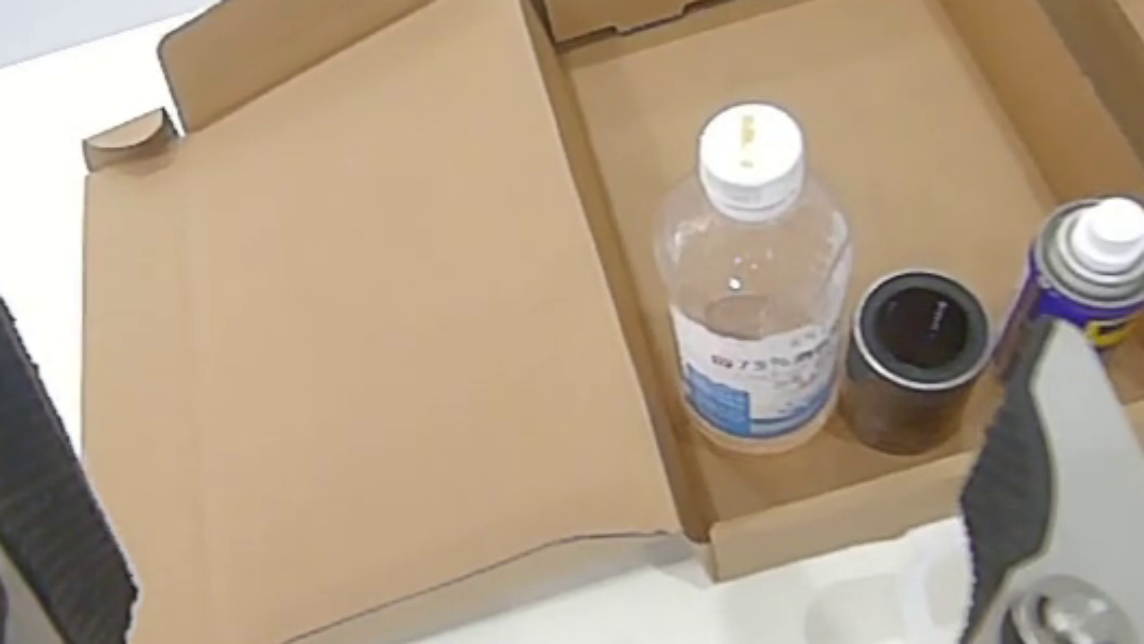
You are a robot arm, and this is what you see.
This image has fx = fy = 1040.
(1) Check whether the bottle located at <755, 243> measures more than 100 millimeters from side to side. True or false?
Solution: false
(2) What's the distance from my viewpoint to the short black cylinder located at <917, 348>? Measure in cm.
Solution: I'd say 40.5 centimeters.
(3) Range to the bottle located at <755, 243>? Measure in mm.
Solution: The camera is 321 millimeters from the bottle located at <755, 243>.
